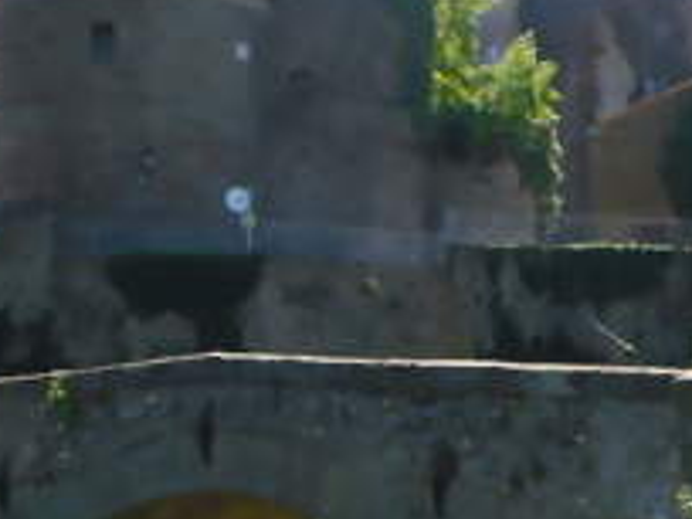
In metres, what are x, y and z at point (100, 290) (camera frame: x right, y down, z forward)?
(-3.49, 0.43, 40.23)

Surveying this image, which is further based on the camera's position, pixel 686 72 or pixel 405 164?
pixel 686 72

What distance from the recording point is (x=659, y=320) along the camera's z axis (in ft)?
135

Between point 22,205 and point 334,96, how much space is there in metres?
6.08

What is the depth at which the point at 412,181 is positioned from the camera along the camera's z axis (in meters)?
48.2

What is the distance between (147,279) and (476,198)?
34.2ft

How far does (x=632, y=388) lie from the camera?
14.6 meters

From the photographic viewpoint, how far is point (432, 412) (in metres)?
16.0

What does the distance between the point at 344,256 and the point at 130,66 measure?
15.0 feet

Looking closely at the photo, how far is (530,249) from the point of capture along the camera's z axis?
4171 centimetres

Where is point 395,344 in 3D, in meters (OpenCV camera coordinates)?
(0.73, 1.26, 41.83)

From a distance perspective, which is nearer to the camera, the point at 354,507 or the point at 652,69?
the point at 354,507

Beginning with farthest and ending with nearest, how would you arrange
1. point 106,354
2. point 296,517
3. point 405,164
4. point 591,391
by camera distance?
point 405,164, point 106,354, point 296,517, point 591,391

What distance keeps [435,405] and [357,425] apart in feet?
2.37

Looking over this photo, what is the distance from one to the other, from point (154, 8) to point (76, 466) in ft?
84.9

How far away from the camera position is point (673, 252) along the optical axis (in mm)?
41791

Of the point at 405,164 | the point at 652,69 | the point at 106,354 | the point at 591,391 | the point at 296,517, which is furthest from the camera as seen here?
the point at 652,69

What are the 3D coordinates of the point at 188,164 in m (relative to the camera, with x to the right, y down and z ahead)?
(-2.47, -1.49, 44.41)

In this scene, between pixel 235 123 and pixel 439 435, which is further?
pixel 235 123

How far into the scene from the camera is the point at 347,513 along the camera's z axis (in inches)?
649

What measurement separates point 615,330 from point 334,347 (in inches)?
162

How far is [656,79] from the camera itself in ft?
197

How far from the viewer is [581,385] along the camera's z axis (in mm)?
14928
